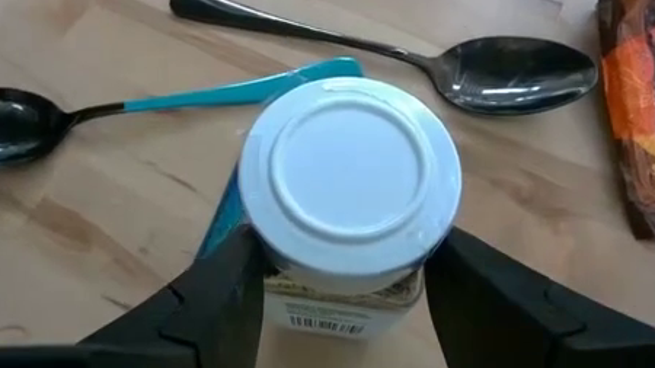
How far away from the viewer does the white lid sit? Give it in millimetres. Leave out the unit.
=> 94
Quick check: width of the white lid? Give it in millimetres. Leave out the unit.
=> 44
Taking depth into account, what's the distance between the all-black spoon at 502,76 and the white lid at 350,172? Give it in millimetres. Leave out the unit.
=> 138
